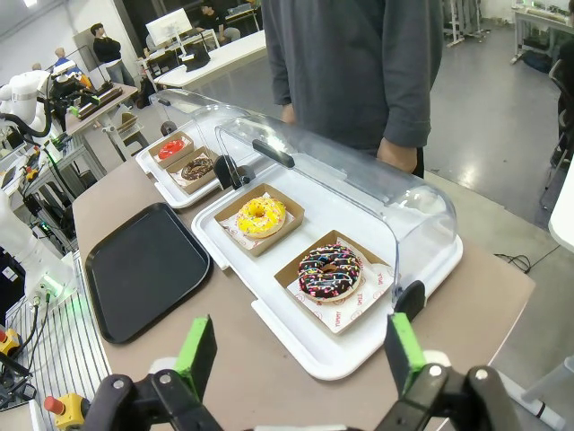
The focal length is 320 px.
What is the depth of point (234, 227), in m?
0.620
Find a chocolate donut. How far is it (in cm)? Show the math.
Position in the image: (329, 273)
Opposite edges: (299, 272), (360, 272)
Apparent size = 360 - 299 = 61 px
Physical size ≈ 8.8 cm
Distance from the camera = focal length · physical size / apparent size = 320 · 8.8 / 61 = 46.2 cm
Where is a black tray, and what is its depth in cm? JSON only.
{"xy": [144, 268], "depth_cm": 63.0}
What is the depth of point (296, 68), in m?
0.632
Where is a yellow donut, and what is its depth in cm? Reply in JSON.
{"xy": [262, 215], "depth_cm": 60.4}
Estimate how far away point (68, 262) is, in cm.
97.2
